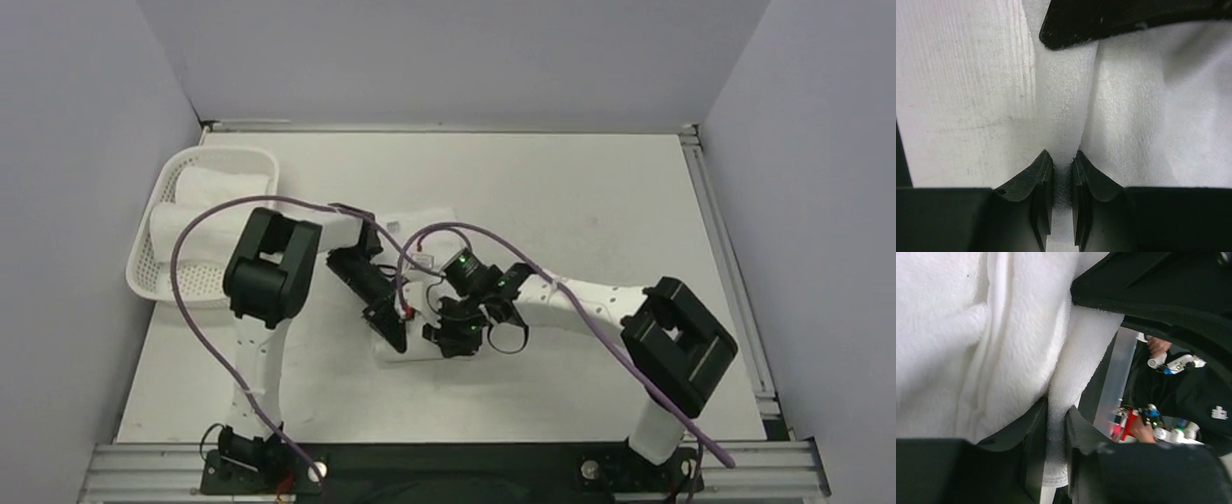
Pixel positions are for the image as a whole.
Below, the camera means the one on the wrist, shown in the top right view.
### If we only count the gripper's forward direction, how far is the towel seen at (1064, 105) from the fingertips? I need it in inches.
0.6

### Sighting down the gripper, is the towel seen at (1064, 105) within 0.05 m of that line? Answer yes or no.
Yes

